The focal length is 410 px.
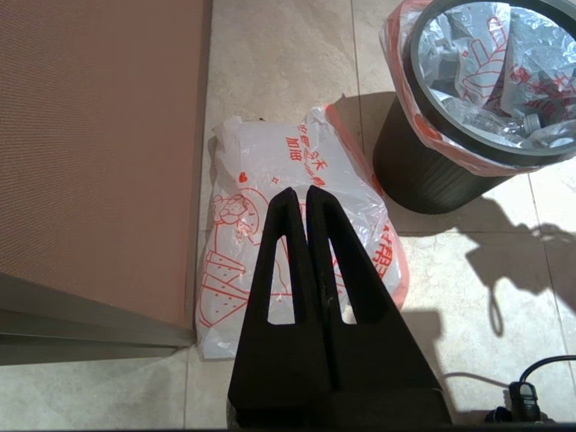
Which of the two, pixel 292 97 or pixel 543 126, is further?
pixel 292 97

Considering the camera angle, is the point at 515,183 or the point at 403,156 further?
the point at 515,183

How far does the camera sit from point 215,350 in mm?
579

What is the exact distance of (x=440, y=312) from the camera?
2.300 feet

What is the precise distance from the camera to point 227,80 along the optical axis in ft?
2.733

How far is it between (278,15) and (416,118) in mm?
522

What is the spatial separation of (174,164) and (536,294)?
0.638m

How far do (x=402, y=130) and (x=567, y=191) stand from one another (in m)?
0.408

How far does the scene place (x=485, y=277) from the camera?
0.724 meters

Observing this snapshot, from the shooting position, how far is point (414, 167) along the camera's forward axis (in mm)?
599

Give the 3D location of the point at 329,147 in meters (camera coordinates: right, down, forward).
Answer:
(0.067, -0.115, 0.699)

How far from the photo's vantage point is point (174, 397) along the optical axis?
2.080 feet

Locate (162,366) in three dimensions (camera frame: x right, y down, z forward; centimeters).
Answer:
(-20.3, 24.3, 64.6)

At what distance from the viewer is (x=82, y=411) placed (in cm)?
61.9

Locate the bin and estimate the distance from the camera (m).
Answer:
(428, 170), 0.580 m

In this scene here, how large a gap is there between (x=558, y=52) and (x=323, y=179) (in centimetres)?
35.4

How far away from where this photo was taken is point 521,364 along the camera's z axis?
2.241 ft

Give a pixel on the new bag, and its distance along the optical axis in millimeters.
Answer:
[252,163], 626 millimeters

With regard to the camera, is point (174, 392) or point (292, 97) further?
point (292, 97)
